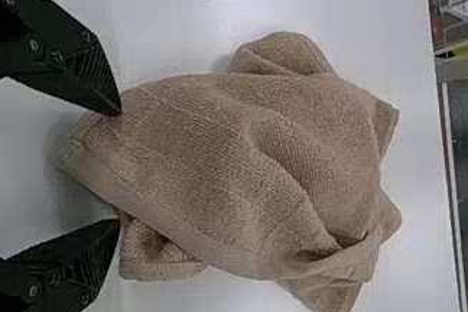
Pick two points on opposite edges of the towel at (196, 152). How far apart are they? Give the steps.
Actual size ≈ 21.0 cm
Opposite edges: (74, 129), (380, 188)
Size in the image = sqrt((380 - 74)^2 + (188 - 129)^2) = 312 px
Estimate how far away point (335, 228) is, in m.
0.23
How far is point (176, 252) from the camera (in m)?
0.18
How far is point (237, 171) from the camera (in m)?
0.17
